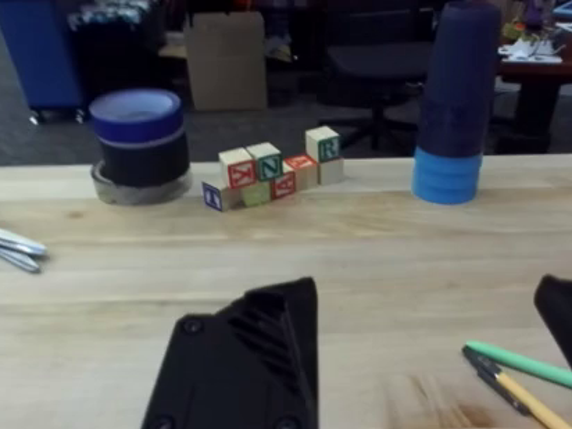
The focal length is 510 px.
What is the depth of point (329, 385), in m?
0.367
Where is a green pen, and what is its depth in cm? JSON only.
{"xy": [558, 375], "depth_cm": 36.2}
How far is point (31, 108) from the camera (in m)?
3.004
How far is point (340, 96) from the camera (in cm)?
312.3
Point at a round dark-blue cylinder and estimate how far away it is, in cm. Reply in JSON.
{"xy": [136, 115], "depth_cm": 53.0}
